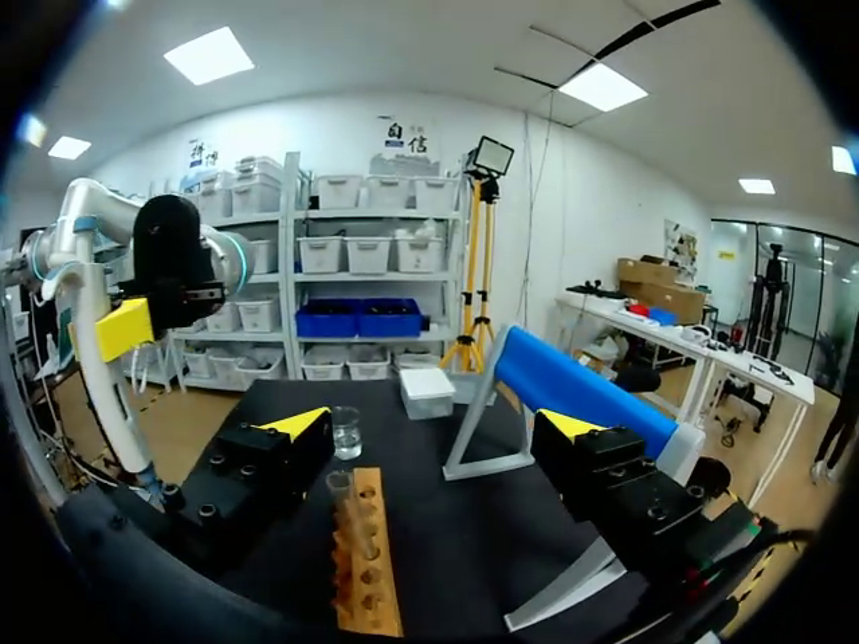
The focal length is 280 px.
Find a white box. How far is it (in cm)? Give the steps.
Pixel: (368, 251)
Edge pixels: (368, 238), (368, 273)
Apparent size = 273 - 238 = 35 px
Physical size ~ 21.9 cm
Distance = focal length * physical size / apparent size = 280 * 21.9 / 35 = 175.2 cm
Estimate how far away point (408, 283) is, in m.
2.389
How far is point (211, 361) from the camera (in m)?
1.745
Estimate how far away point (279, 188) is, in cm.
174.8
